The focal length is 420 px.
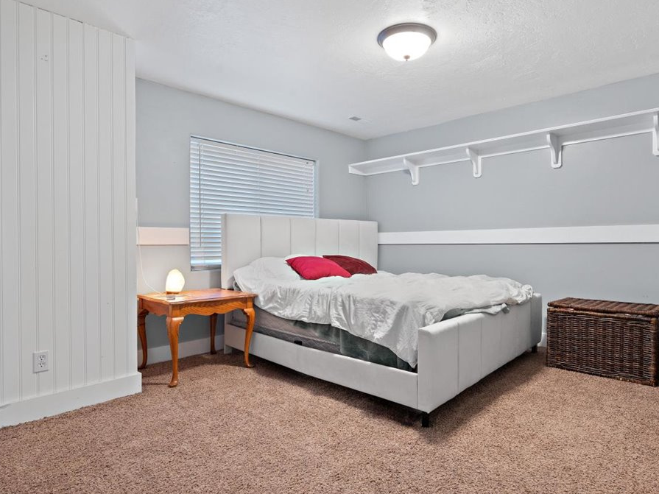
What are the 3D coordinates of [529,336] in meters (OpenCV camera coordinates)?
(1.64, 0.73, 3.27)

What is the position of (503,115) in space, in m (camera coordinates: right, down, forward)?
(1.70, -1.28, 3.92)

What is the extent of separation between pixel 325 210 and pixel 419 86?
70.3 inches

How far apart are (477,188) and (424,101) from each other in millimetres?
1022

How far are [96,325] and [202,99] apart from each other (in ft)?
6.97

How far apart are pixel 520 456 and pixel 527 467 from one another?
84mm

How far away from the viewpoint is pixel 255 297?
334 cm

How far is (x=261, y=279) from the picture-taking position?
11.4 feet

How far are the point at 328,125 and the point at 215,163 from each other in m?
1.39

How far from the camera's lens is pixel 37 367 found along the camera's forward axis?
2.43 metres

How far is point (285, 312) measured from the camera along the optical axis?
3068 mm

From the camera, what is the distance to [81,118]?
8.49ft

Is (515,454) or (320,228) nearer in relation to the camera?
(515,454)

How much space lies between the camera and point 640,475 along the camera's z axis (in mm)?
1596

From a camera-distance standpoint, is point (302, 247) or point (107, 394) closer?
point (107, 394)

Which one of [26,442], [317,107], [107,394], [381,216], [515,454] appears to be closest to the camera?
[515,454]

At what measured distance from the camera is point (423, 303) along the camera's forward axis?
7.42 ft

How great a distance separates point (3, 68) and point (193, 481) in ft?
7.59

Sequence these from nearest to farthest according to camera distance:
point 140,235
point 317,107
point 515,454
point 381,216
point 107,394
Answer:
point 515,454 < point 107,394 < point 140,235 < point 317,107 < point 381,216

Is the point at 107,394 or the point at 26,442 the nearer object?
the point at 26,442

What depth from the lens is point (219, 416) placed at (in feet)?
7.74

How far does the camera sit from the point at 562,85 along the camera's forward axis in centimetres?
330

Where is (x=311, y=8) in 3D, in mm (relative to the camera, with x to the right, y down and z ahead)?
(-96, -1327, 2311)
